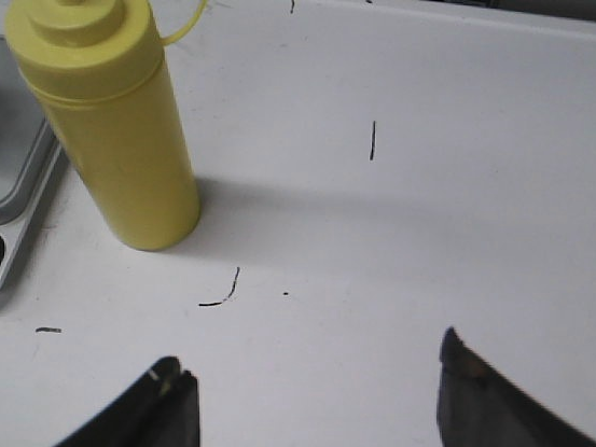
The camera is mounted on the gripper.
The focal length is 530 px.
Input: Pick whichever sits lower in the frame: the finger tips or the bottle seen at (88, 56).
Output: In the frame, the finger tips appear lower than the bottle seen at (88, 56).
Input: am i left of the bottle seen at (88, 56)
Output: No
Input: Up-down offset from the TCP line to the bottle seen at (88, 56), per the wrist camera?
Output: Offset is 2.6 inches up.
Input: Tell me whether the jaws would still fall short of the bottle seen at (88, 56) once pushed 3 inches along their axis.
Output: Yes
